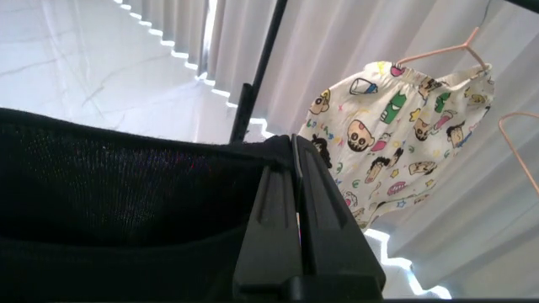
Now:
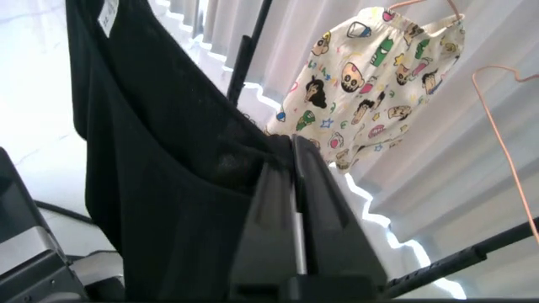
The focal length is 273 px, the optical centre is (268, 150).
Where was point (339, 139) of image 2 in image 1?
[352, 198]
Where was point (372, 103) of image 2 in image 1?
[388, 161]
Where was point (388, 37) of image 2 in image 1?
[399, 92]
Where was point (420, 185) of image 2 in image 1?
[443, 227]
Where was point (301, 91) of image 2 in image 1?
hidden
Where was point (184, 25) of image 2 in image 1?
[189, 64]
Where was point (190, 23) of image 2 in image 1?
[195, 62]
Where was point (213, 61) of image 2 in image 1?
[217, 98]
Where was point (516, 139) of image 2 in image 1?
out of view
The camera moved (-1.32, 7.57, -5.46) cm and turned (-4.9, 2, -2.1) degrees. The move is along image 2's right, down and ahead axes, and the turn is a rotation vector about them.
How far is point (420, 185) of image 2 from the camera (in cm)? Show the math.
Same point in image 1: (443, 227)
Lens distortion: small
Without the rotation = (443, 227) rotated by (4.9, -2, 2.1) degrees = (424, 207)
Parallax in y = 207 − 185 = 22 px
Pixels from centre = 207 − 150 = 57 px
Depth = (focal length × move down − pixels from centre × move ahead) ÷ parallax = (273 × 7.57 − 57 × (-5.46)) ÷ 22 = (2066.61 − (-311.22)) ÷ 22 = 2377.83 ÷ 22 = 108.1 cm
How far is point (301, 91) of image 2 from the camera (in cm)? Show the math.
Same point in image 1: hidden, so can't triangulate
Estimated depth ≈ 53.9 cm
